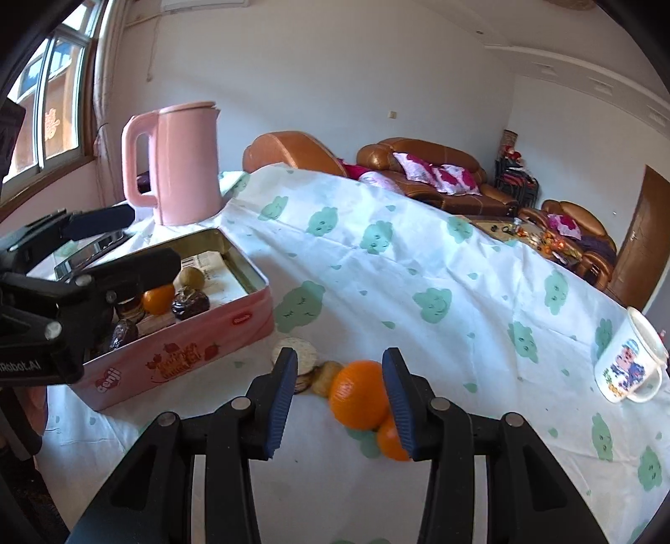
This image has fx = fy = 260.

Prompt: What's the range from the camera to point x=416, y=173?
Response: Estimated at 214.7 centimetres.

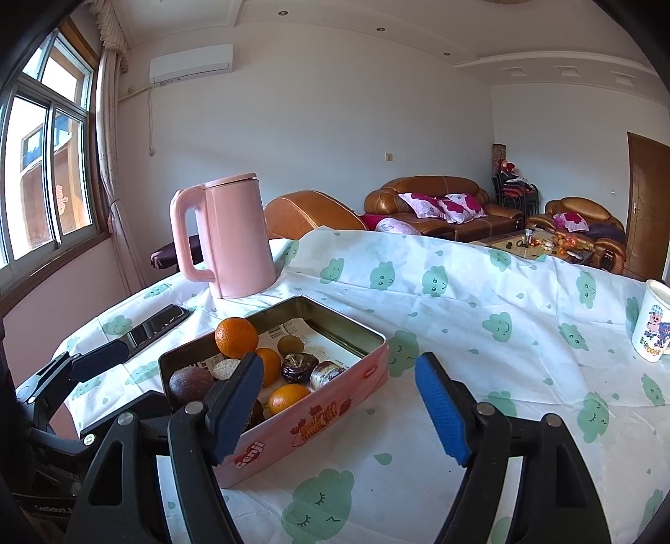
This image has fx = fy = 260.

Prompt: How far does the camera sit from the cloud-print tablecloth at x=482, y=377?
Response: That's 22.4 centimetres.

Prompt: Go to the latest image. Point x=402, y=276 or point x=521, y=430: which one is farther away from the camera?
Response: Point x=402, y=276 is further away.

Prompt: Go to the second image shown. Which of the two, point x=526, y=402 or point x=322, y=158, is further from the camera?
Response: Point x=322, y=158 is deeper.

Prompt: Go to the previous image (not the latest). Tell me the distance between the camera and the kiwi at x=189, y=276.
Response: I'd say 23.7 centimetres.

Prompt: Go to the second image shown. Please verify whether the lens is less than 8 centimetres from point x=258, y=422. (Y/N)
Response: N

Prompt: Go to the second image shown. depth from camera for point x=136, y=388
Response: Approximately 22.2 centimetres.

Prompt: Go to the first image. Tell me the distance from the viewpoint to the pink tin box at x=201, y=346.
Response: About 17.2 centimetres from the camera.

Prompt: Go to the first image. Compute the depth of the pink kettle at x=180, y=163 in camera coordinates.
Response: I'd estimate 32.6 centimetres.

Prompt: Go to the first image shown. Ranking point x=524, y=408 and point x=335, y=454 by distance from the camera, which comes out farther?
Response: Point x=524, y=408 is deeper.

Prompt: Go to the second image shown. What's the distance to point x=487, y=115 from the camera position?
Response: Looks like 316.6 centimetres.

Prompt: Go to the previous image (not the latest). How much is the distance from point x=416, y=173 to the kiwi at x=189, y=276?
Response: 235.3 centimetres

